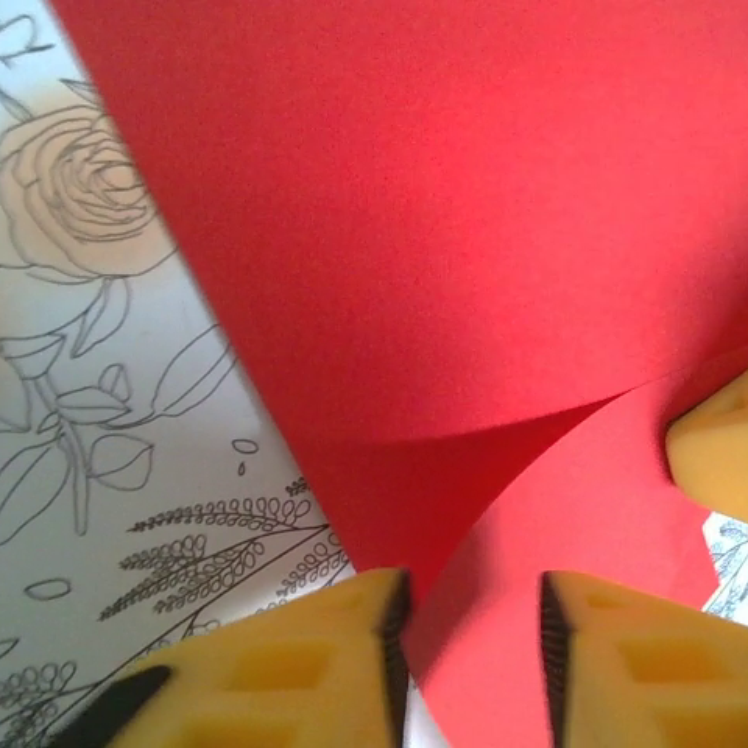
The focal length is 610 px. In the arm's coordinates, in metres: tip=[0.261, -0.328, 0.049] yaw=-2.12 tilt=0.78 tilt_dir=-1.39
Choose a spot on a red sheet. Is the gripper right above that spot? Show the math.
Red sheet: at (462, 218)
Where the gripper would land: (387, 558)
Error right in the picture ≈ 0.007 m
Error up in the picture ≈ 0.063 m
Picture right, in the arm's axes = (cos(yaw), sin(yaw)) = (cos(-2.12), sin(-2.12)) = (-0.522, -0.853)
Picture up, in the arm's axes = (-sin(yaw), cos(yaw)) = (0.853, -0.522)
Move = error right × picture right + error up × picture up = 0.007 × (-0.522, -0.853) + 0.063 × (0.853, -0.522) = (0.050, -0.039) m
Target = tip + move = (0.261, -0.328) + (0.050, -0.039) = (0.311, -0.367) m
Length of the move = √(0.050² + (-0.039)²) = 0.063 m
Lined up (within 0.02 m)? 0.063 ≥ 0.02, so no
